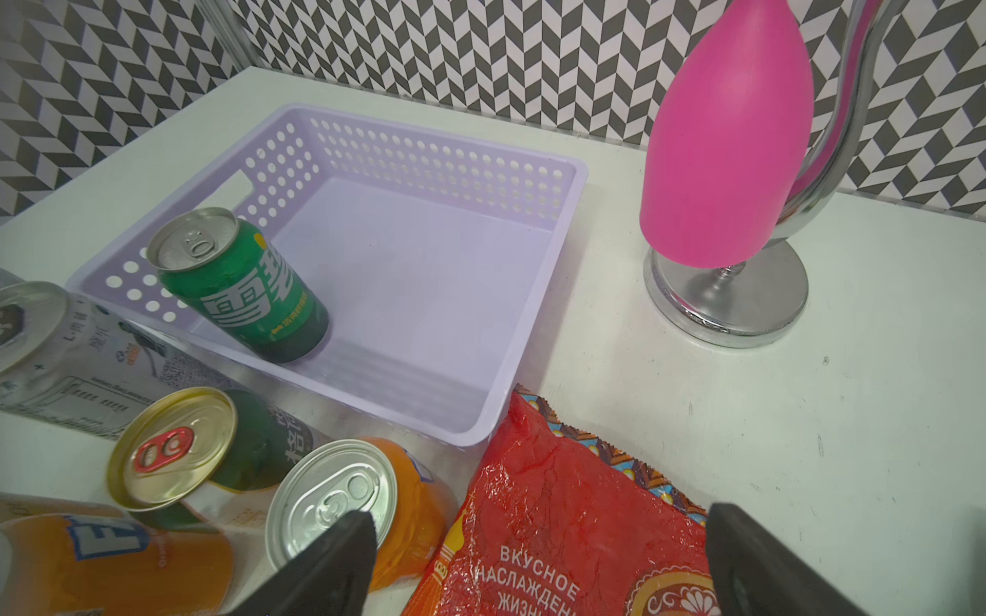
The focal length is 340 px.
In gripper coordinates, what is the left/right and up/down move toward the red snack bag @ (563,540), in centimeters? To center the red snack bag @ (563,540) on the tool axis, the gripper moves 2.4 centimeters right and 11.3 centimeters down.
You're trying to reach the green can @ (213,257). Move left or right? Left for the green can @ (213,257).
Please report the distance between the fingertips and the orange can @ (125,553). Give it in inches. About 8.5 inches from the orange can @ (125,553).
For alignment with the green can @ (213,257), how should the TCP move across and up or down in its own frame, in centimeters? The alignment correction needed for the green can @ (213,257) in the tool frame is 19.7 centimeters left and 2.3 centimeters up.
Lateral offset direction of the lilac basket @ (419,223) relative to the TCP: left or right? I'd say left.
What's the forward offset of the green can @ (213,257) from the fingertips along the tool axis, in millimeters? Close to 149 millimeters.
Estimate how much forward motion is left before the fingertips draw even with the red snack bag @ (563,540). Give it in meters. The red snack bag @ (563,540) is 0.067 meters ahead.
